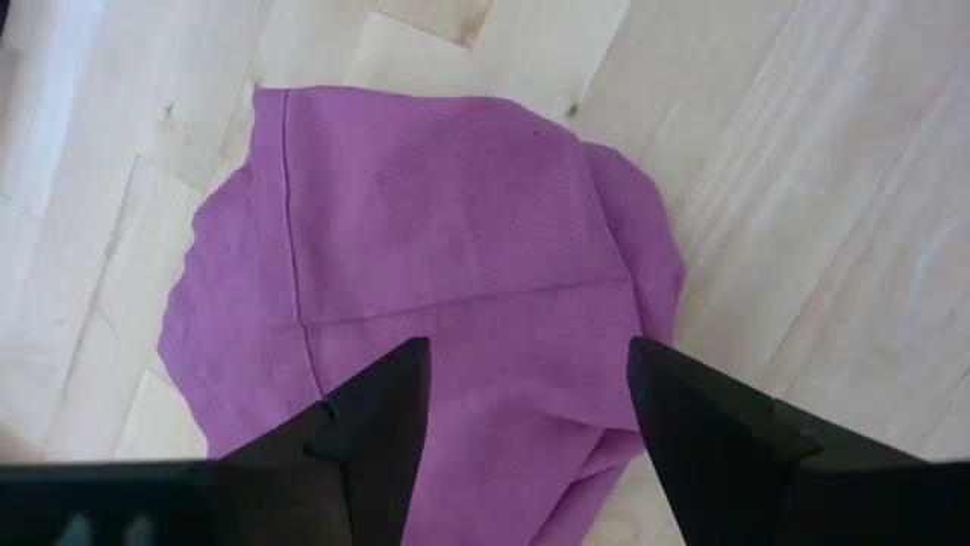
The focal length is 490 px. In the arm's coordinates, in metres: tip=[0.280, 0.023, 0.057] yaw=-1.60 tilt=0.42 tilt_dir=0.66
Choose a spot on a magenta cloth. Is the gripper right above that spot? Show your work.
Magenta cloth: at (416, 217)
Where the gripper would land: (562, 333)
Error right in the image ~ -0.045 m
Error up in the image ~ 0.037 m
Image right, in the arm's axes = (cos(yaw), sin(yaw)) = (cos(-1.60), sin(-1.60)) = (-0.029, -1.000)
Image up, in the arm's axes = (-sin(yaw), cos(yaw)) = (1.000, -0.029)
Move = error right * image right + error up * image up = -0.045 * (-0.029, -1.000) + 0.037 * (1.000, -0.029) = (0.038, 0.044) m
New position = tip + move = (0.280, 0.023) + (0.038, 0.044) = (0.318, 0.067) m
Length of the move = sqrt(0.038**2 + 0.044**2) = 0.058 m
Lined up (within 0.02 m)? 0.058 >= 0.02, so no
